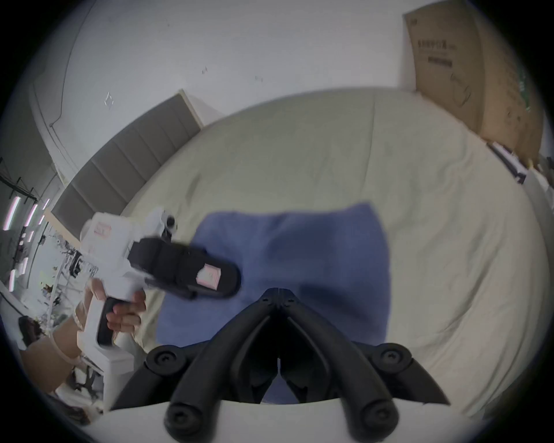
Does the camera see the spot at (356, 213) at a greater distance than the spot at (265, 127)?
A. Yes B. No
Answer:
B
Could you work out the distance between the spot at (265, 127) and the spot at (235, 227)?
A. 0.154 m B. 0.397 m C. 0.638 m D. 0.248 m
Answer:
B
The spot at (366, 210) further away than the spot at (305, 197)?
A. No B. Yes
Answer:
A
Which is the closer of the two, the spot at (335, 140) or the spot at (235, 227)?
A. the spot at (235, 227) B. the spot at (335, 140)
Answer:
A
